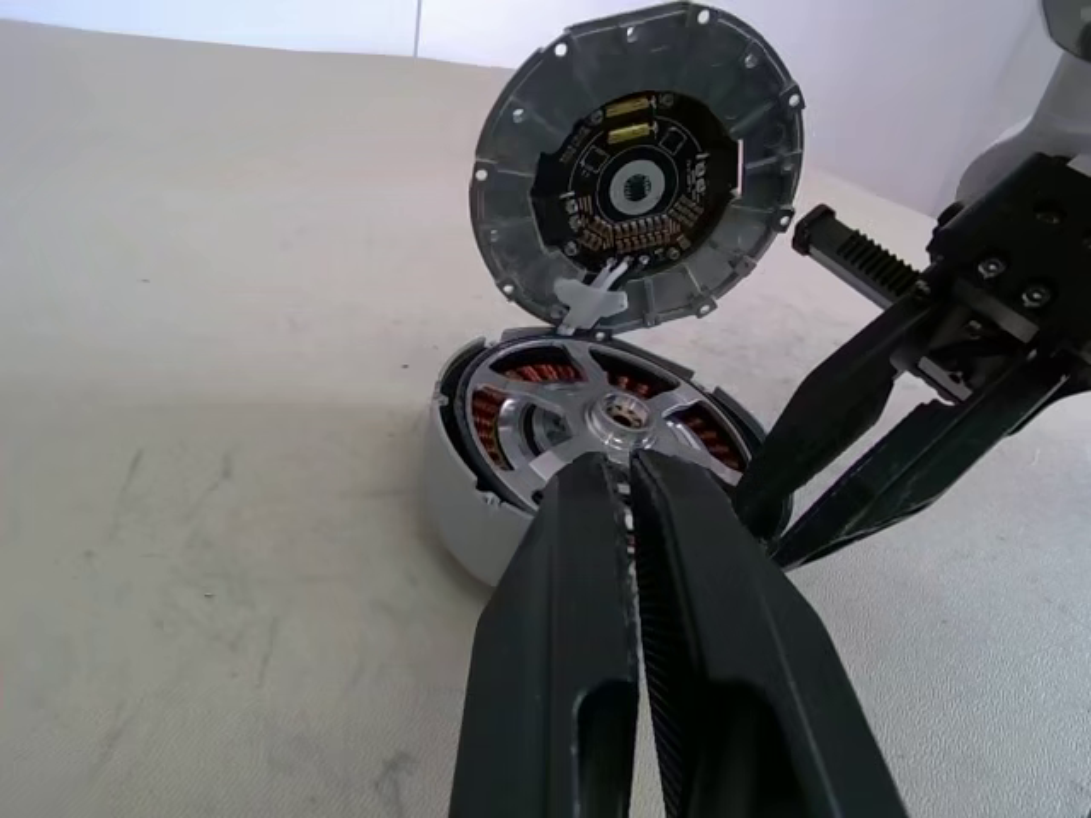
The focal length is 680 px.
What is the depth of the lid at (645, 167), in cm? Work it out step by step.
Real span ≈ 7.9 cm
Endpoints: (471, 200), (801, 138)
Apparent span = √((801 − 471)² + (200 − 138)²) = 336 px
Depth = focal length × real span / apparent span = 680 × 7.9 / 336 = 16.0 cm
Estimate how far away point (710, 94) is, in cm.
14.8
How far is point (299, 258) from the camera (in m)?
0.282
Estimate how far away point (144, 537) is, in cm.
16.0
